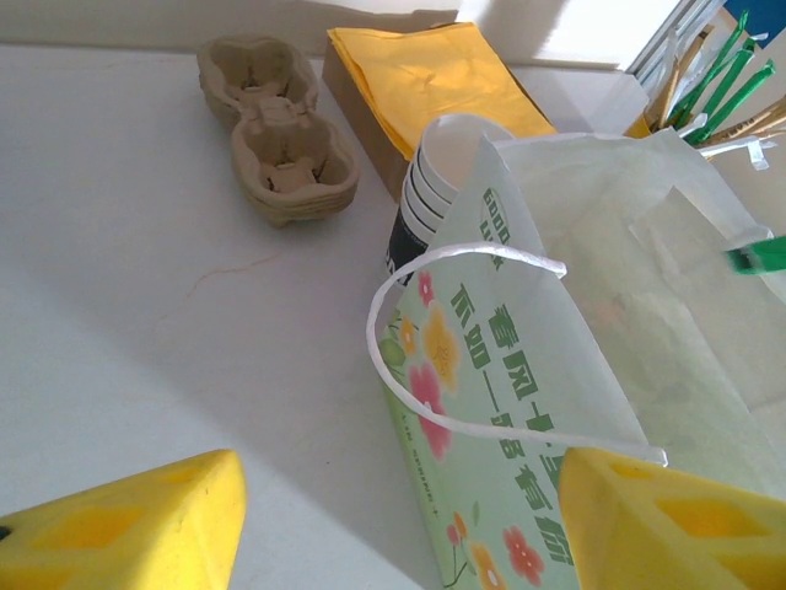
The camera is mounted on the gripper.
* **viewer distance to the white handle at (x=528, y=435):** 7 inches
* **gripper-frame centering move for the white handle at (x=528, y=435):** Right: 2 inches / down: 2 inches
